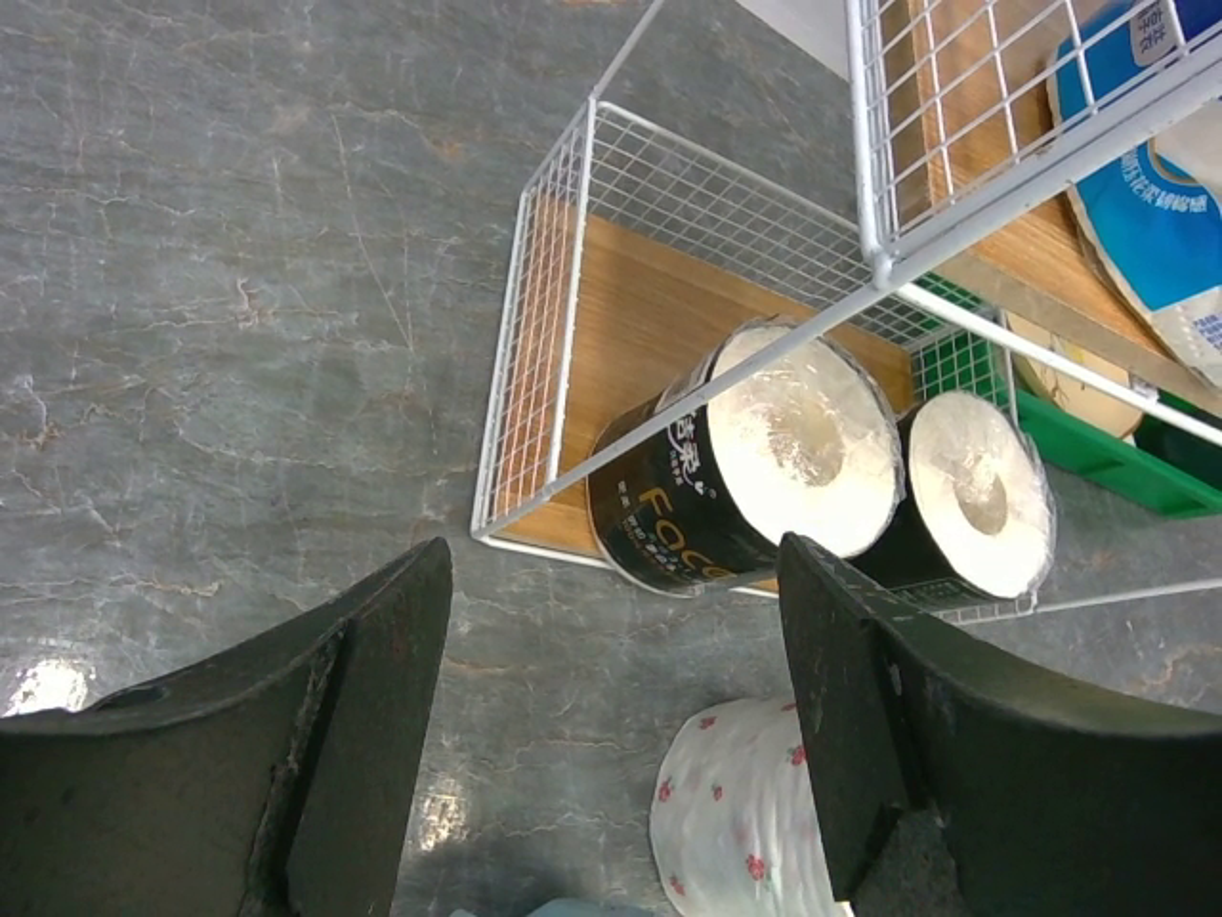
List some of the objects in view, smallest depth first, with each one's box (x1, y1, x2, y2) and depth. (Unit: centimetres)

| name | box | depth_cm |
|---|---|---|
| white wire rack | [848, 0, 1222, 285] | 14.8 |
| blue and white bag | [1048, 0, 1222, 388] | 15.9 |
| white floral paper roll | [651, 699, 852, 917] | 29.5 |
| white wire rack | [472, 0, 1222, 565] | 45.2 |
| green plastic basket | [915, 275, 1222, 520] | 50.4 |

